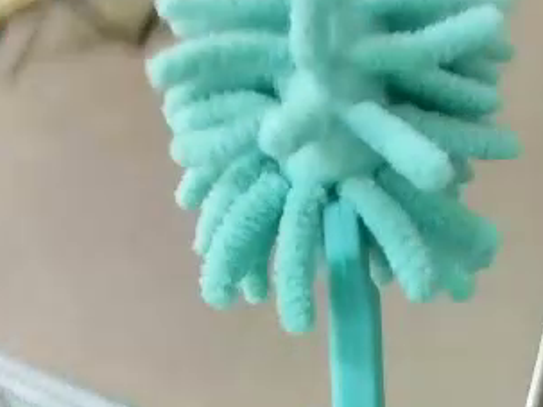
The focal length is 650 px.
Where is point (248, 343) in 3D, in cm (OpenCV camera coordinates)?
(-2.1, 12.0, 55.0)

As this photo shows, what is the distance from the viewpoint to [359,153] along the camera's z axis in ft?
0.35

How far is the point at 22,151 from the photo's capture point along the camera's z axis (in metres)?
0.99

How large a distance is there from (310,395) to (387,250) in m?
0.41

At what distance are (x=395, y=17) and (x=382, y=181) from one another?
0.03 metres

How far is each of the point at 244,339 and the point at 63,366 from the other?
272mm

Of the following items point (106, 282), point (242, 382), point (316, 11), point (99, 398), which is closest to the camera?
point (316, 11)

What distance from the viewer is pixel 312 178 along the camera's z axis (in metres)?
0.11

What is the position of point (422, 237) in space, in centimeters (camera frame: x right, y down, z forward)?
(2.7, 0.6, 11.2)

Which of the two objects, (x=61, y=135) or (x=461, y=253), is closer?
(x=461, y=253)

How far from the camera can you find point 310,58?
10.4 centimetres

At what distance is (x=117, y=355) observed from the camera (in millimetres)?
652

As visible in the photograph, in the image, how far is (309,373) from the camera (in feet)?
1.64

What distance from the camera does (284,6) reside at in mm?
111

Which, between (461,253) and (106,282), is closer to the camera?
(461,253)

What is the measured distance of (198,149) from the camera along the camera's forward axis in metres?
0.12
